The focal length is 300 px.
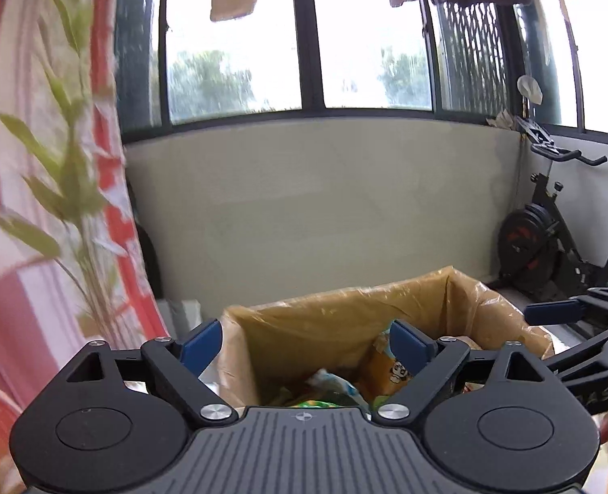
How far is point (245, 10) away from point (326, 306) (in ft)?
3.49

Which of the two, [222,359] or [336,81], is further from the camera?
[336,81]

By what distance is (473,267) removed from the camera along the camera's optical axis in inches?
67.24

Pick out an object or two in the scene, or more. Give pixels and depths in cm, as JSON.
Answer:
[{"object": "exercise bike", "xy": [552, 229], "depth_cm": 113.2}]

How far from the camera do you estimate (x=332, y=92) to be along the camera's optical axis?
1.40 meters

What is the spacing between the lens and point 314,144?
1.31m

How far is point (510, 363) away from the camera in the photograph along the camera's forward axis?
0.08 meters

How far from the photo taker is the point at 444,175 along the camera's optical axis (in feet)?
4.84

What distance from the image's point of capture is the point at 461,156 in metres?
1.46

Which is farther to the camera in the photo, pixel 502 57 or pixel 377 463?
pixel 502 57

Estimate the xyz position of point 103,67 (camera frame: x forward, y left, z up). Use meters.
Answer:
(0.460, 0.437, 0.393)

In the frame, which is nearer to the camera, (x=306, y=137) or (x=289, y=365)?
(x=289, y=365)

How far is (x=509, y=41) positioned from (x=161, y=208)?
8.041 feet

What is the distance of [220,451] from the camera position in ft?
0.15

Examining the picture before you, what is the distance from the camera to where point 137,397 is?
59mm

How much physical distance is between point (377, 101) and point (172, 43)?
111.9 centimetres

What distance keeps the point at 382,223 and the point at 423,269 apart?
1.343 ft

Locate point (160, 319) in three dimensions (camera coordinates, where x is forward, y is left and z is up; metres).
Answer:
(0.723, 0.384, -0.192)
